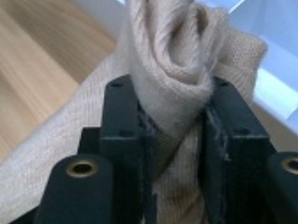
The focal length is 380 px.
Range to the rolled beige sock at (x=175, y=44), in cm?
9.0 centimetres, roughly.
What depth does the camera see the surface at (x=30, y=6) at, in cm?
Roughly 32.0 centimetres.
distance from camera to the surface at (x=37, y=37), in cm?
Somewhere near 30.3 centimetres.
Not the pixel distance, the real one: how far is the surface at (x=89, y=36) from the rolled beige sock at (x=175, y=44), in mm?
That's roughly 216 millimetres.
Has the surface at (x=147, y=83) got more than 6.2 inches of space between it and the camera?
No.
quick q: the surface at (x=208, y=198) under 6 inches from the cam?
Yes.
